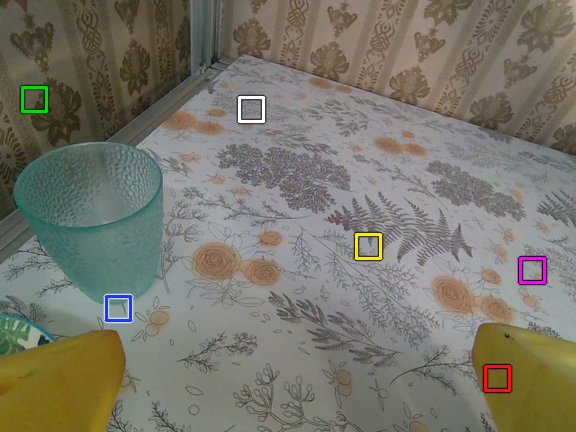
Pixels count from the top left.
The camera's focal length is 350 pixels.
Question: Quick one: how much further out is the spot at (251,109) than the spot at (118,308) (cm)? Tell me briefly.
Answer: The spot at (251,109) is 23.3 cm farther back.

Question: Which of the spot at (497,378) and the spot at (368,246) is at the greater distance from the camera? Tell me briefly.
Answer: Farther: the spot at (368,246)

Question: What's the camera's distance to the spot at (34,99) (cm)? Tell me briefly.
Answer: Around 34.0 cm.

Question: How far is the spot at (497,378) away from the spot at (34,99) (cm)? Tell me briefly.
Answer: About 42.4 cm.

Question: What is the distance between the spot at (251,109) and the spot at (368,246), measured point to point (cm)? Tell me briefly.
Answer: About 26.3 cm, straight-line.

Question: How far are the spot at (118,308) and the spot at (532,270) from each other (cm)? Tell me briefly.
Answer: My estimate is 39.4 cm.

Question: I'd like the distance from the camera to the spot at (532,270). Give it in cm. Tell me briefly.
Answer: Its depth is about 36.3 cm.

